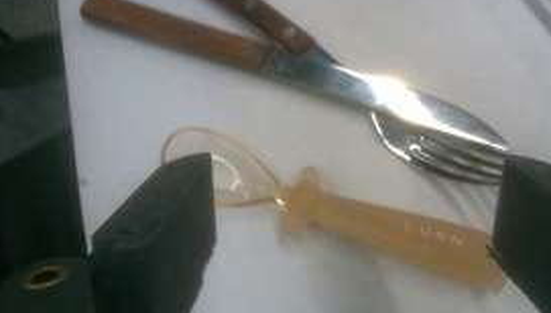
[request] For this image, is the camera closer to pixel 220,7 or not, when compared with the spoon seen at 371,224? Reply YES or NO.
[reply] NO
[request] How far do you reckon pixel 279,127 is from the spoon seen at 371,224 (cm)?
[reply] 6.0cm
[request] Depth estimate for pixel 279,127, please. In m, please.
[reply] 0.192m
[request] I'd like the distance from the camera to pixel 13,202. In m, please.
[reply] 0.254m
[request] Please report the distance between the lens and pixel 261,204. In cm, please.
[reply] 17.6cm
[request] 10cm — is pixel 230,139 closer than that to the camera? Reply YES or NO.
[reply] NO
